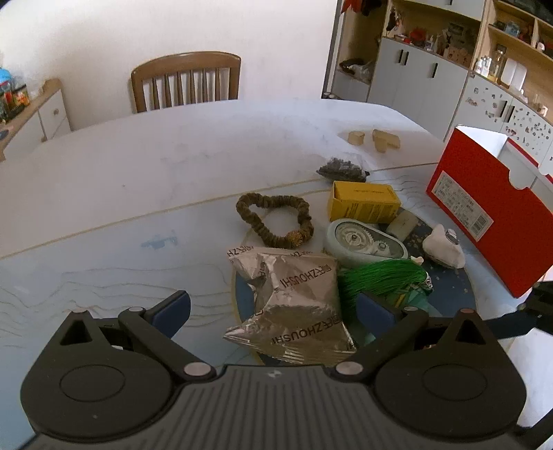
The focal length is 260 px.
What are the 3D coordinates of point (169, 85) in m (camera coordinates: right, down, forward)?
(-0.431, -0.603, 0.892)

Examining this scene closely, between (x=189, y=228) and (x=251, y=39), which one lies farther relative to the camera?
(x=251, y=39)

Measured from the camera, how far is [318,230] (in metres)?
0.250

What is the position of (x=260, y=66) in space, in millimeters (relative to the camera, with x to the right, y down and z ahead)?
(-60, -769, 1035)

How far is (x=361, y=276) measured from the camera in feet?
0.545

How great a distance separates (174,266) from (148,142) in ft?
0.777

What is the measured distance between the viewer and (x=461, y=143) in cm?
24.4

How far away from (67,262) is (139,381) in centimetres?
21.9

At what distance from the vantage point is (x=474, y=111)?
135.0 centimetres

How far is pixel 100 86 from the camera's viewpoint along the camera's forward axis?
76.6 cm

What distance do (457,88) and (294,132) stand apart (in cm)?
197.5

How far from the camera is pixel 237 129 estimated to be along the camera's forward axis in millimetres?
384

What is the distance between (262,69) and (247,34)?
0.654 feet

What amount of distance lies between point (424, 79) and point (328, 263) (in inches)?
92.06

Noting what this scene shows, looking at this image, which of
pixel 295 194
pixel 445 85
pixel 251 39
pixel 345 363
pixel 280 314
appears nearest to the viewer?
pixel 345 363

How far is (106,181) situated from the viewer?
274 millimetres

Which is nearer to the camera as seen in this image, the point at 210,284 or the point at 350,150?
the point at 210,284

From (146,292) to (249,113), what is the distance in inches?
14.43

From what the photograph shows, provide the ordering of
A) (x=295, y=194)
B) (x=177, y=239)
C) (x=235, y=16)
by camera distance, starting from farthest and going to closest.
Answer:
(x=235, y=16)
(x=295, y=194)
(x=177, y=239)

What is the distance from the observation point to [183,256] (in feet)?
0.703

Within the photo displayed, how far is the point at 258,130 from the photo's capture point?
0.388 metres

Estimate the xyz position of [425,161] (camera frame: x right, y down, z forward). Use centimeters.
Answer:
(27.2, -12.4, 39.5)

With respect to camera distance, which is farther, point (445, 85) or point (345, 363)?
point (445, 85)
